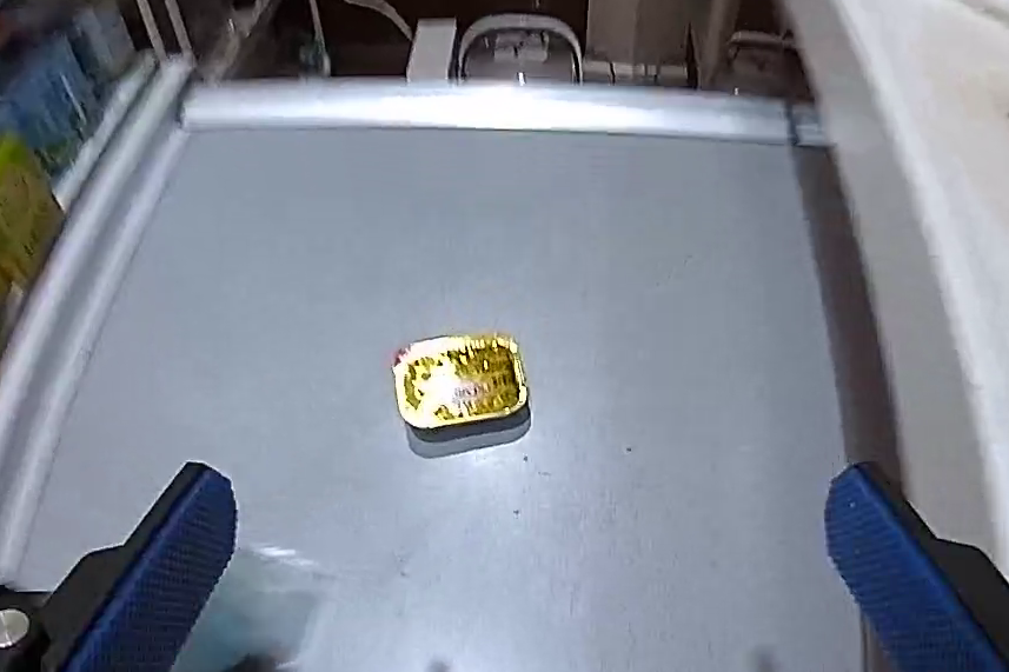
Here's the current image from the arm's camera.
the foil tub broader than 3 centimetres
Yes.
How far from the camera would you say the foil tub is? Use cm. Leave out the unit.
27.1
